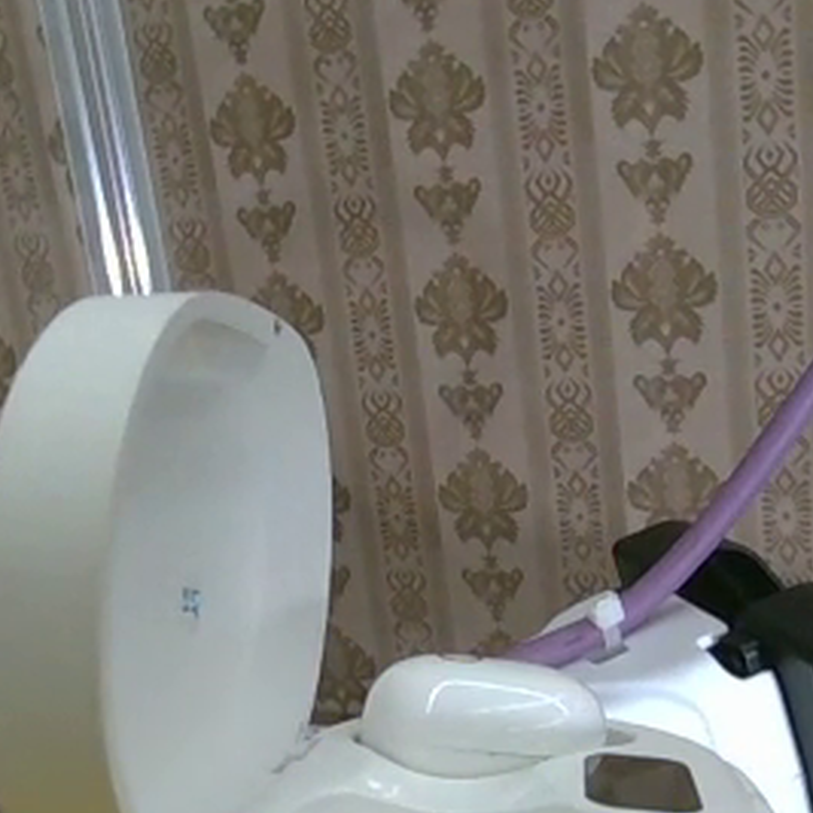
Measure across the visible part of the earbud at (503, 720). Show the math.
True span ≈ 1.8 cm
Endpoints: (365, 709), (604, 729)
Apparent span = √((604 − 365)² + (729 − 709)²) = 240 px
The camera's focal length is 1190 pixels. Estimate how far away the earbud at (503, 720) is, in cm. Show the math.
Depth = focal length × true span / apparent span = 1190 × 1.8 / 240 = 8.9 cm
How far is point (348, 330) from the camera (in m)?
0.847
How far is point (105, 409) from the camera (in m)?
0.073
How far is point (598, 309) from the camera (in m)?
0.775
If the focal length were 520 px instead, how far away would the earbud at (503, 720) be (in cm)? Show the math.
Depth = focal length × true span / apparent span = 520 × 1.8 / 240 = 3.9 cm
